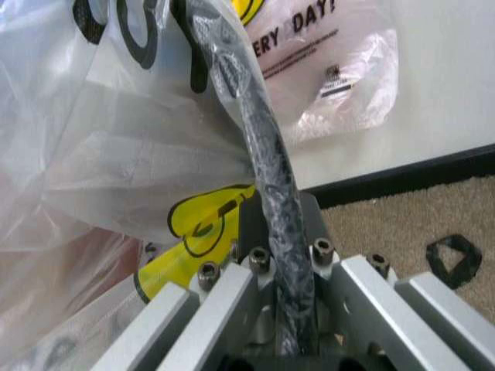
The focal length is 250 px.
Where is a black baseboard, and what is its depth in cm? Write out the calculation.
Position in the image: (459, 166)
Edge pixels: (400, 167), (405, 192)
Apparent size = √((405 - 400)² + (192 - 167)²) = 25 px
True size ≈ 4.2 cm
Distance = focal length · true size / apparent size = 250 · 4.2 / 25 = 42.0 cm
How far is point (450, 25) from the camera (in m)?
0.297
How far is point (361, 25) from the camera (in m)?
0.263
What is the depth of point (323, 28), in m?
0.279
